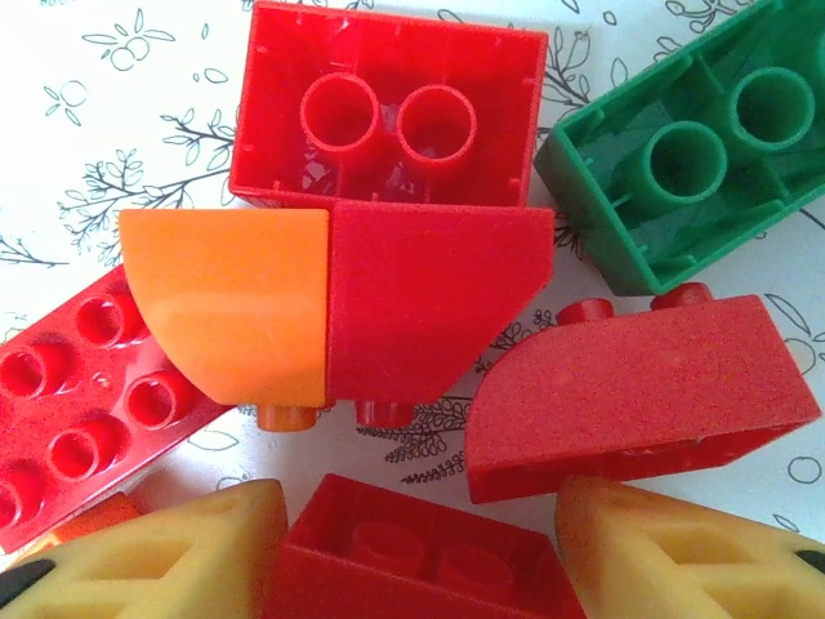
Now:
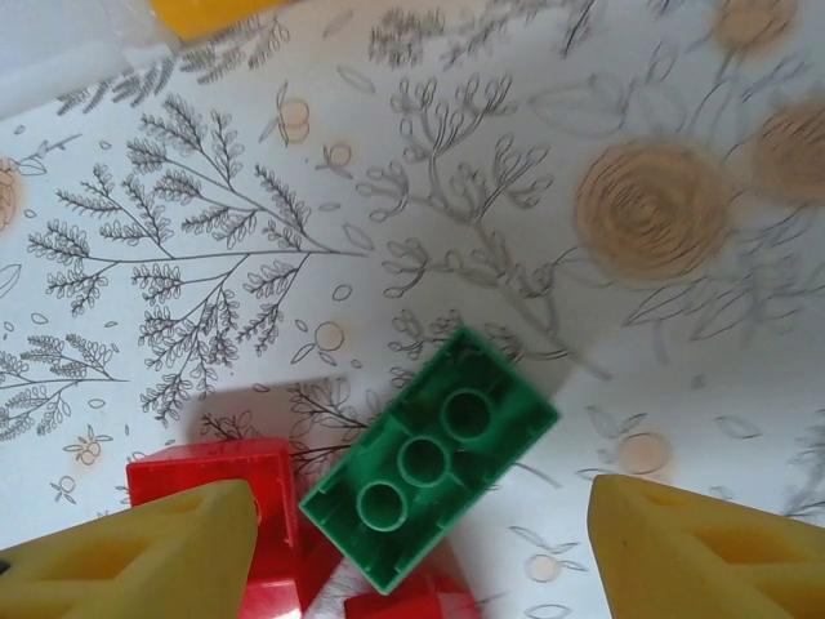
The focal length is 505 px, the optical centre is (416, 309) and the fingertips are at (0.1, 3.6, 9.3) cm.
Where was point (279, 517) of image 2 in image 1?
[512, 139]
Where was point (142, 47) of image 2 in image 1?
out of view
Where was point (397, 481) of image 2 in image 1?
[718, 132]
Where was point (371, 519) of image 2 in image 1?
[659, 181]
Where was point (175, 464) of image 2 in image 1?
[347, 17]
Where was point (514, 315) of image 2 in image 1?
out of view
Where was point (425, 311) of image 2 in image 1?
out of view
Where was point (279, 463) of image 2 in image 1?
[538, 54]
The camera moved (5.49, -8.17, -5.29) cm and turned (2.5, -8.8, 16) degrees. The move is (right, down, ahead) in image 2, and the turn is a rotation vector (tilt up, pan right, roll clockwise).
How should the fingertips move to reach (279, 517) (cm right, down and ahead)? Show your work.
In image 1: (512, 139)
Lens distortion: small
Without the rotation = (512, 139) rotated by (-2.5, 8.8, -16) degrees = (543, 127)
Parallax in y = 127 - 517 = -390 px
Pixels from centre = 127 - 309 = -182 px
Depth = (focal length × move down - pixels from centre × move ahead) / parallax = (505 × (-8.17) - (-182) × (-5.29)) / (-390) = (-4125.85 - 962.78) / (-390) = -5088.63 / (-390) = 13.0 cm
Right of the camera = (x - centre x) × depth / focal length = (279 - 416) × 13.0 / 505 = -3.5 cm
Down from the camera = (y - centre y) × depth / focal length = (517 - 309) × 13.0 / 505 = 5.4 cm
Offset = (right, down, depth) - fingertips = (-3.5, 5.4, 13.0) - (0.1, 3.6, 9.3) = (-3.6, 1.8, 3.7) cm
Between the fingers? no
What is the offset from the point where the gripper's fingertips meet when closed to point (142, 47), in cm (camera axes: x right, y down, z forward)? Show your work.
In image 1: out of view, so can't triangulate
Depth ≈ 13.2 cm
Right of the camera = (x - centre x) × depth / focal length = (142 - 416) × 13.2 / 505 = -7.2 cm
Down from the camera = (y - centre y) × depth / focal length = (47 - 309) × 13.2 / 505 = -6.8 cm
Offset = (right, down, depth) - fingertips = (-7.2, -6.8, 13.2) - (0.1, 3.6, 9.3) = (-7.3, -10.4, 3.9) cm
Between the fingers? no
